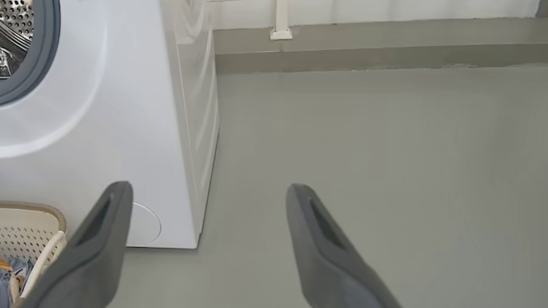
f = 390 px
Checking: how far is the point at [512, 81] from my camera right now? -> Approx. 117.2 centimetres.
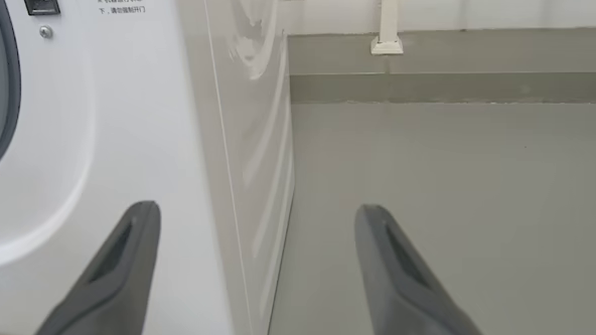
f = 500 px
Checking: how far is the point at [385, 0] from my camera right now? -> Approx. 107.1 centimetres.
